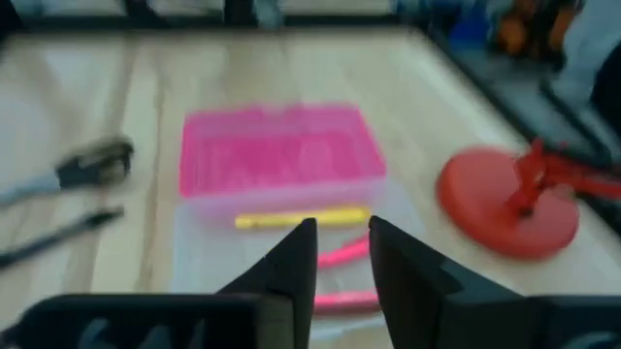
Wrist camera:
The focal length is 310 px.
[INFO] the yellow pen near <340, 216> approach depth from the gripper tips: 19.3 cm
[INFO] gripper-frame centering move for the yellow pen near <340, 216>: right by 1.9 cm, down by 9.7 cm
